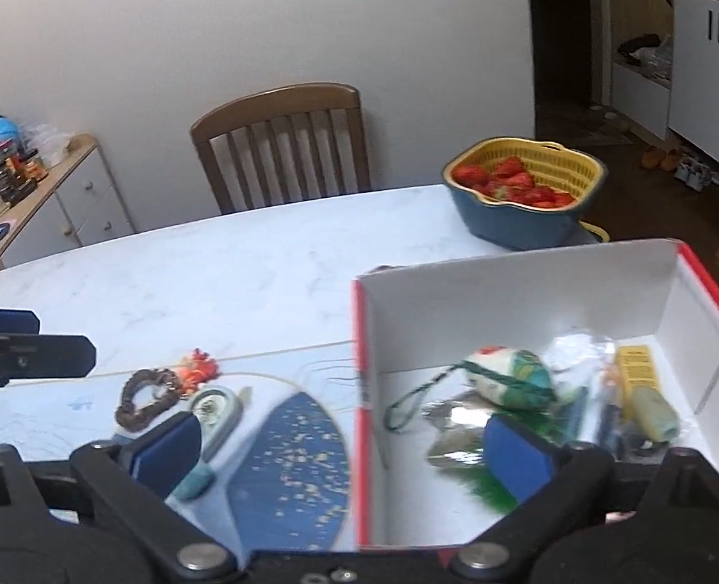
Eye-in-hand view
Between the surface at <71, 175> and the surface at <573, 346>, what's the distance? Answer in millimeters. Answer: Roughly 1232 millimeters in a straight line.
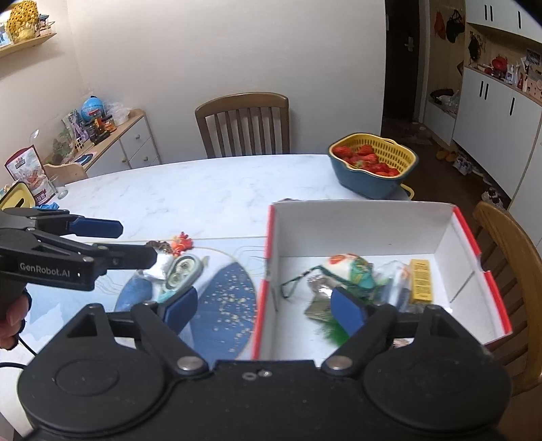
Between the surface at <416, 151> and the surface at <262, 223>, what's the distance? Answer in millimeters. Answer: Roughly 2393 millimeters in a straight line.
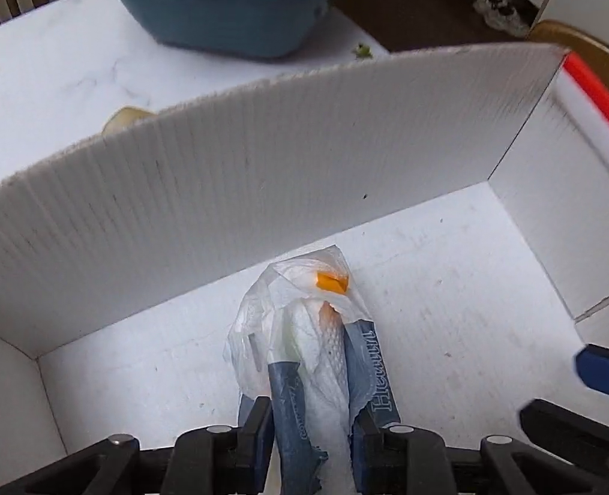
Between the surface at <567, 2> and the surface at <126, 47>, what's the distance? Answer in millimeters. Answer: Roughly 1815 millimeters in a straight line.
